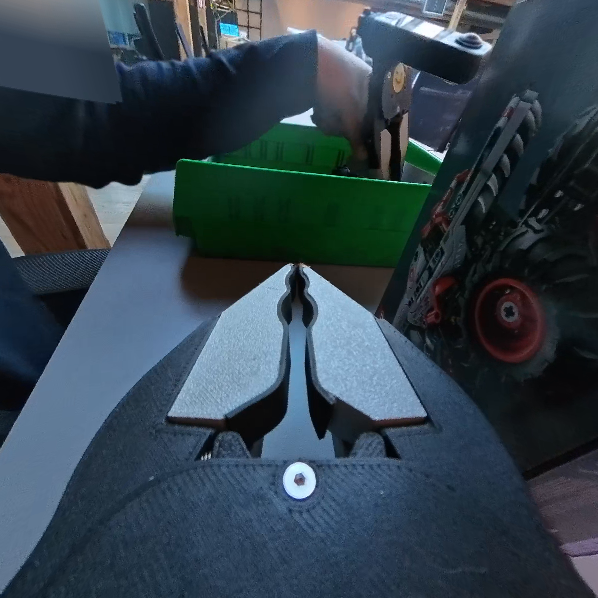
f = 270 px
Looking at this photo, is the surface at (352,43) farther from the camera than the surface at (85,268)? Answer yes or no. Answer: yes
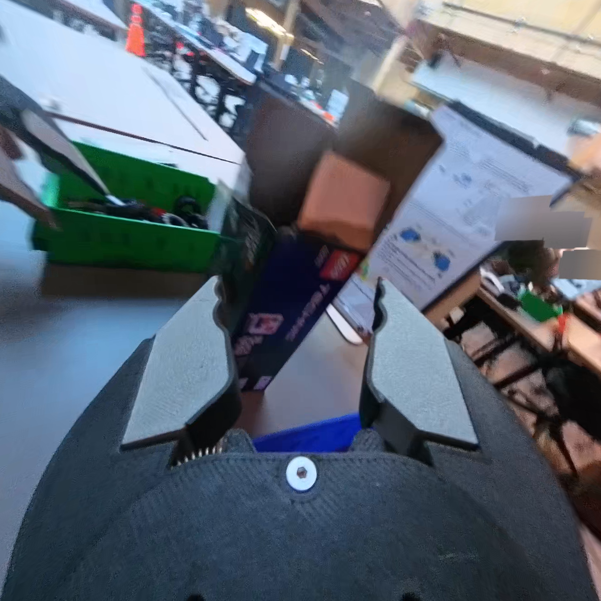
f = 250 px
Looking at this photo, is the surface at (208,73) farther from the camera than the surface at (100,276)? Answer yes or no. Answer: yes
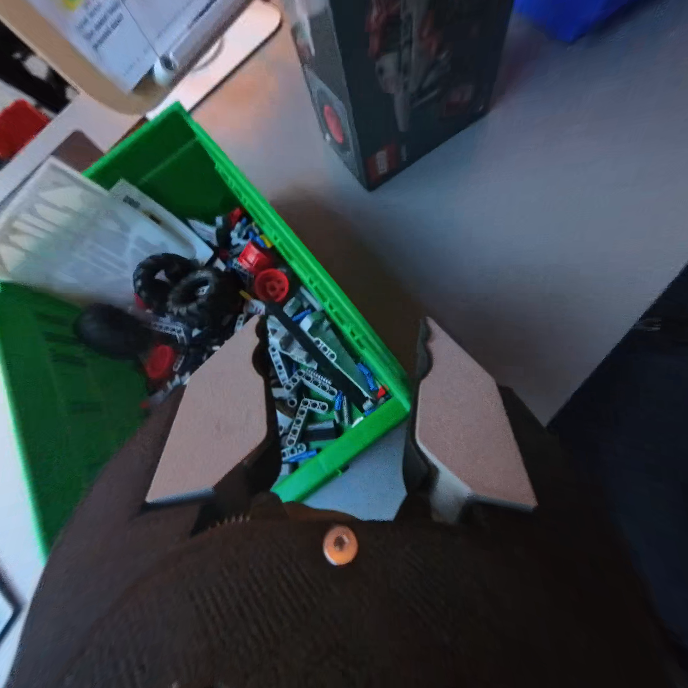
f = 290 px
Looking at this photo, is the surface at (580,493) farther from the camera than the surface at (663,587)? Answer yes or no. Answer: no
